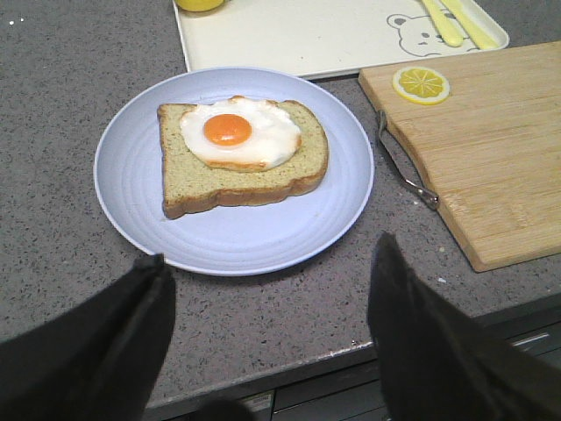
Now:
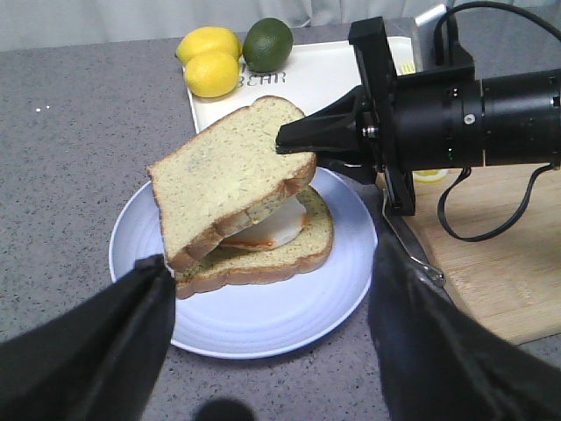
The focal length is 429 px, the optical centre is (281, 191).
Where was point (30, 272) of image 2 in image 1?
[12, 191]
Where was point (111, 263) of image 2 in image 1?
[96, 183]
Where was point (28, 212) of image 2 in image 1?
[6, 130]
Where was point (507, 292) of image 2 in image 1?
[502, 214]
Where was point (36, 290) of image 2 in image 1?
[19, 209]
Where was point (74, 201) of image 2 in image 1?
[55, 119]
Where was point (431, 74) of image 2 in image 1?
moved
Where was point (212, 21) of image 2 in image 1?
out of view
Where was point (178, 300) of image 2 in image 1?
[167, 220]
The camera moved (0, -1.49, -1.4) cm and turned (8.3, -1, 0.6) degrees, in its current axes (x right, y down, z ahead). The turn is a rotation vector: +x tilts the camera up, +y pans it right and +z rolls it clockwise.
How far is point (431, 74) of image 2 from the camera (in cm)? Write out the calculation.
In image 1: it moved, so can't triangulate
Estimated depth: about 27.2 cm
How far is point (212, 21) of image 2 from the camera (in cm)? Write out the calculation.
In image 1: out of view, so can't triangulate
Estimated depth: about 71.6 cm
